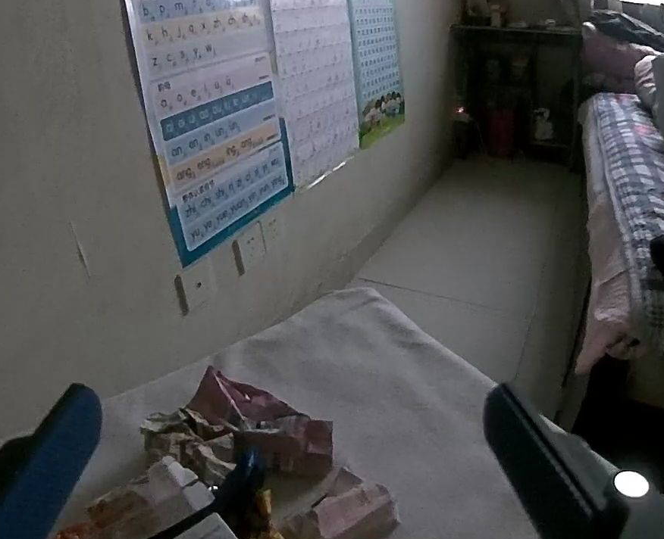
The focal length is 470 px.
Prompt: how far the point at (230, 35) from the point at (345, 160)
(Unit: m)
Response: 0.580 m

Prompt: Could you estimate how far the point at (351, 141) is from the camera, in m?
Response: 1.348 m

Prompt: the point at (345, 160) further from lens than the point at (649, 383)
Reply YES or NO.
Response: YES

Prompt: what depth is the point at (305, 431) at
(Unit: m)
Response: 0.401 m

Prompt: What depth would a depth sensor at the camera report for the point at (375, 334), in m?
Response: 0.566 m

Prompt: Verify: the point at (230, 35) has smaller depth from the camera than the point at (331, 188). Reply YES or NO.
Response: YES

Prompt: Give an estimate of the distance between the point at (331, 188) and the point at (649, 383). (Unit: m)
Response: 0.981 m

